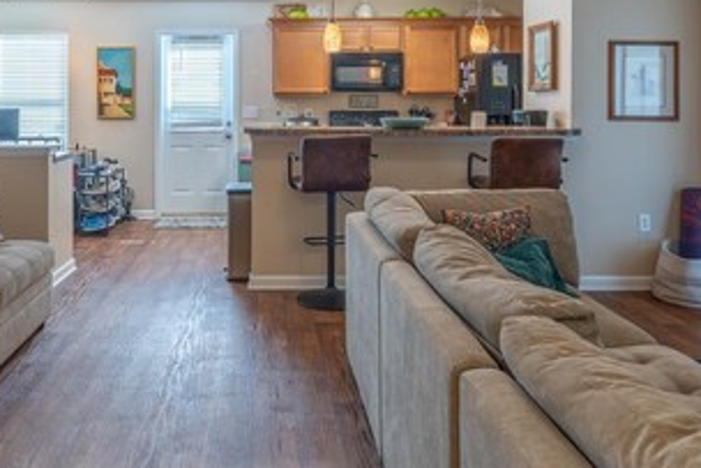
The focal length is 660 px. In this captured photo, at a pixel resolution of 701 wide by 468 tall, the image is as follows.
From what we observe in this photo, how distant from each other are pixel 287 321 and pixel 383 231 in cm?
151

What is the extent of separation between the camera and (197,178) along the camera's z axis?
7376 mm

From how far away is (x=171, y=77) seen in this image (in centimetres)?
718

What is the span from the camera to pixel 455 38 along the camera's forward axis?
696cm

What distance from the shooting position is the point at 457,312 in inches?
68.8

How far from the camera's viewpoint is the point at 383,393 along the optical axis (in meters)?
2.25

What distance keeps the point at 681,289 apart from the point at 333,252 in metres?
2.23

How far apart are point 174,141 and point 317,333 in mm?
4266

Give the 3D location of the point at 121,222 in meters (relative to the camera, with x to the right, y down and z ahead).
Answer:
(-2.52, -0.14, 7.00)

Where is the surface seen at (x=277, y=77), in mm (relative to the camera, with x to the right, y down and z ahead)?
(-800, -1695, 6943)

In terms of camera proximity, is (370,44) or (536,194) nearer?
(536,194)

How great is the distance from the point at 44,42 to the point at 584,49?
18.2ft

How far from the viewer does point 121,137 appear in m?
7.19

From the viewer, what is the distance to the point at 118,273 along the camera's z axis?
16.1 feet

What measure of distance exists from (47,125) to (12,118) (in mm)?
1445

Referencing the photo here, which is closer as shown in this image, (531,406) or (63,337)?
(531,406)

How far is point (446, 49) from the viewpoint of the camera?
22.9ft

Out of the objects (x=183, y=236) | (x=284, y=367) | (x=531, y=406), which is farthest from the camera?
(x=183, y=236)

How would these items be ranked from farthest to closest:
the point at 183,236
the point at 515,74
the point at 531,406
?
the point at 183,236 → the point at 515,74 → the point at 531,406

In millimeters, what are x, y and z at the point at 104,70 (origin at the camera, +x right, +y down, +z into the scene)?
(-2767, -1843, 7018)

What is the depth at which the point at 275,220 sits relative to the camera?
4.56m

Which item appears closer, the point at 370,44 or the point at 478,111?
the point at 478,111

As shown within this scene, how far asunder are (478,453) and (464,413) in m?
0.09
